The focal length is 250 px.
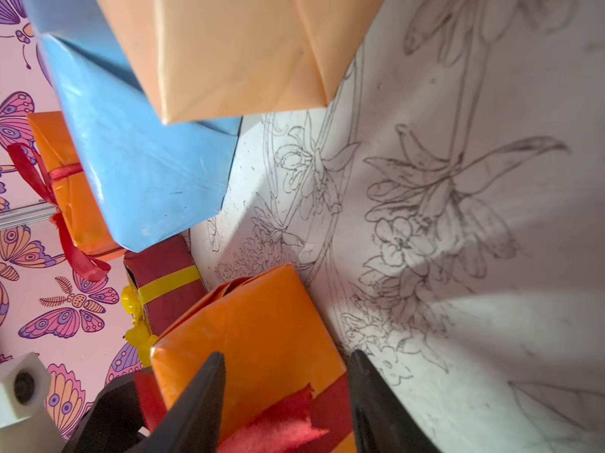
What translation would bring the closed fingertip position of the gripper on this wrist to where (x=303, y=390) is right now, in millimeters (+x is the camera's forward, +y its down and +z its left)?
(26, 23, -6)

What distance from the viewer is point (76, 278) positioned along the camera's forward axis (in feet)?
2.14

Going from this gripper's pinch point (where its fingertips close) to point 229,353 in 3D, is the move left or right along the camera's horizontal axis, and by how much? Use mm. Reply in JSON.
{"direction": "left", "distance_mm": 27}

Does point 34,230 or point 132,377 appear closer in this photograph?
point 132,377

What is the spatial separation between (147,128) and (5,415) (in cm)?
18.5

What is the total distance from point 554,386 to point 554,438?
1.6cm

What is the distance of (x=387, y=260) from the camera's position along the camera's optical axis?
0.10 metres

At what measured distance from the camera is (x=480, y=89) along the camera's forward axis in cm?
6.4

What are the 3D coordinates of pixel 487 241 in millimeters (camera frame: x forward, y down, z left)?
(73, 4, -50)

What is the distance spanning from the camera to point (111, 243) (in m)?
0.28

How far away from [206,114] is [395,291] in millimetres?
88

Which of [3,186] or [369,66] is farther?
[3,186]

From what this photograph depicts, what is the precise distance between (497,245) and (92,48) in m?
0.14

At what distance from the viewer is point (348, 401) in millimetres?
131

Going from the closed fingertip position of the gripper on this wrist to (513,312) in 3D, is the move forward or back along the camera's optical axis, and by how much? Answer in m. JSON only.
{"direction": "back", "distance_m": 0.022}

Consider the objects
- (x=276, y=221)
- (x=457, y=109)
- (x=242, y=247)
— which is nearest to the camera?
(x=457, y=109)

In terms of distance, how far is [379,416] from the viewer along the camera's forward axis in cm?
6.9

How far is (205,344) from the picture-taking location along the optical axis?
0.363ft

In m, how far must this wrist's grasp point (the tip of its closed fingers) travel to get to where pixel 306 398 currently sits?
0.03

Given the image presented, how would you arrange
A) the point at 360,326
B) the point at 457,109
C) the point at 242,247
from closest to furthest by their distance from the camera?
the point at 457,109, the point at 360,326, the point at 242,247

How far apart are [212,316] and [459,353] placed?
97 mm

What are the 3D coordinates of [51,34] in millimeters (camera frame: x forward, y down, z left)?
(72, -55, 77)

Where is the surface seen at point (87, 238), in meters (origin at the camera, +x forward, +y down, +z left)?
(0.247, 0.012, 0.222)

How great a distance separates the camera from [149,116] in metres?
0.10

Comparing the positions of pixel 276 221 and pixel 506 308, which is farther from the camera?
pixel 276 221

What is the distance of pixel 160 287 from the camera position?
0.30 m

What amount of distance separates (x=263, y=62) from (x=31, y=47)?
58.9 centimetres
